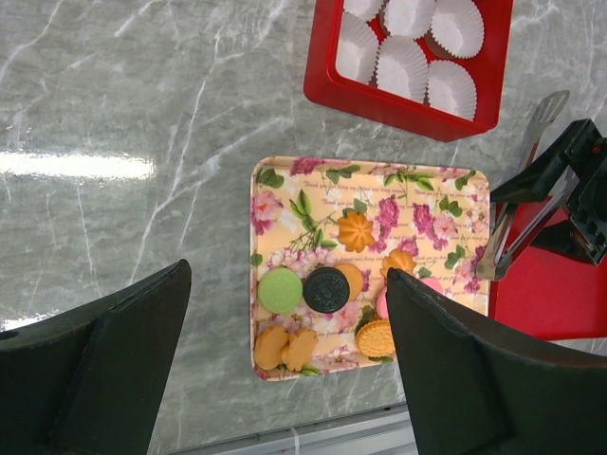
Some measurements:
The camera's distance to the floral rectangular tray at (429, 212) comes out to 42.8 cm.
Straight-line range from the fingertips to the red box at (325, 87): 24.0 cm.
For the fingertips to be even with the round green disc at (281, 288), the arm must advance 10.2 cm.
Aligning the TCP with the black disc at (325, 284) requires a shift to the right.
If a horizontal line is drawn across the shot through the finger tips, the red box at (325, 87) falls above it.
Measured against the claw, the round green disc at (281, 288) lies left.
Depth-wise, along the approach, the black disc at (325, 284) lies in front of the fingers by 10.7 cm.
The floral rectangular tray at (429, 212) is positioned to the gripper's right.
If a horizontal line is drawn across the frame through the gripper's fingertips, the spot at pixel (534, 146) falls above it.
